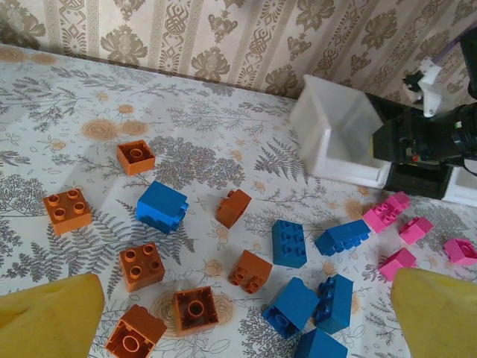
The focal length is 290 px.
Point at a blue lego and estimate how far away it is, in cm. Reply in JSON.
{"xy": [162, 205], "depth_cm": 28.4}
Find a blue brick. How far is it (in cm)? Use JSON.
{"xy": [287, 234], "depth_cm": 32.2}
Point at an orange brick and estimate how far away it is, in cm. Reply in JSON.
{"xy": [141, 264], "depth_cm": 25.0}
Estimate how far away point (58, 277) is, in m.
0.240
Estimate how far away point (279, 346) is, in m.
0.263
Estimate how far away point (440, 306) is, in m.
0.072
